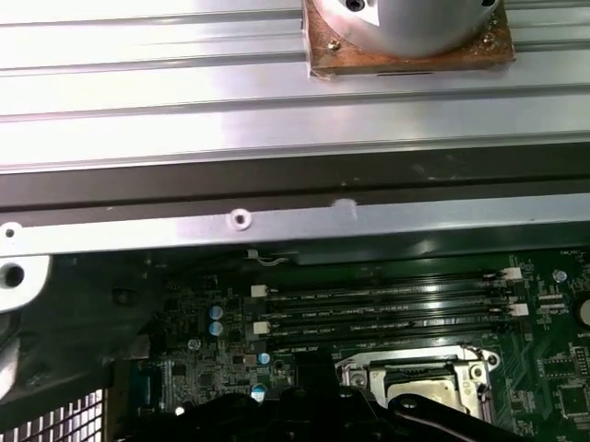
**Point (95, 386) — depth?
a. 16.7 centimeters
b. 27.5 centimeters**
a

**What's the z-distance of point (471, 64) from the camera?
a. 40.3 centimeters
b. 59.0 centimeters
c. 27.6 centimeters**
c

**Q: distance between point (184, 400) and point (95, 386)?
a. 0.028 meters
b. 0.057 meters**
b

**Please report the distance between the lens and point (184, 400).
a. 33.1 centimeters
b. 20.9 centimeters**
b

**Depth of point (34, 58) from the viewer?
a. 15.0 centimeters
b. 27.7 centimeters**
b

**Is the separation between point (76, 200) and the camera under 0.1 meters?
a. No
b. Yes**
b

